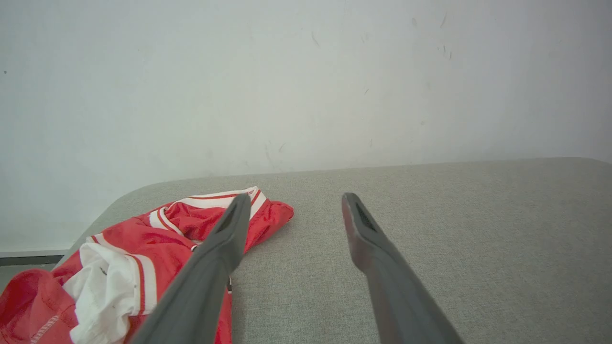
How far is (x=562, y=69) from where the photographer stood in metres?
0.529

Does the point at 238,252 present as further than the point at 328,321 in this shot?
No

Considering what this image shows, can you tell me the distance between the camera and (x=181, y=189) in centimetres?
43.1

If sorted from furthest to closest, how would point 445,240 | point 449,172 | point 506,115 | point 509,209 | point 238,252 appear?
point 506,115
point 449,172
point 509,209
point 445,240
point 238,252

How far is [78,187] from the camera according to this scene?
1.988ft

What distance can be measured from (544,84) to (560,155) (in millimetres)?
260

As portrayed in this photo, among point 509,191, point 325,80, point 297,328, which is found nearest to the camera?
point 297,328

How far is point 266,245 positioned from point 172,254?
0.333ft

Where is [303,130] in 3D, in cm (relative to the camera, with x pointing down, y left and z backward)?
(-9.0, 0.2, -57.1)

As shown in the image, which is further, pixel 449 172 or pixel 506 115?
pixel 506 115

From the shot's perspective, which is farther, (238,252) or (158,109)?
(158,109)

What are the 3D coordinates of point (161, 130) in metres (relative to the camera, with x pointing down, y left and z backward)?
(-0.087, 0.329, -0.544)

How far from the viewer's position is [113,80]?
47.9 centimetres

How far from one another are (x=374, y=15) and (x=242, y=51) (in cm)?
27.0

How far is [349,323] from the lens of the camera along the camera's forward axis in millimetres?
209

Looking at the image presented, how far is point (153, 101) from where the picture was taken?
19.98 inches

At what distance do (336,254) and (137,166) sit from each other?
56.3cm

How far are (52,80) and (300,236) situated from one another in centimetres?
60.7

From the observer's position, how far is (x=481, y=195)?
1.206ft

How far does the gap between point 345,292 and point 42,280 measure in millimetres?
295

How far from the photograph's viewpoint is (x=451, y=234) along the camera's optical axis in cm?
29.2

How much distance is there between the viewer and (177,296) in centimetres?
5.8

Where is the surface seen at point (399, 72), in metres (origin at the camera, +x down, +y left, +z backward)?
(-0.208, -0.209, -0.515)
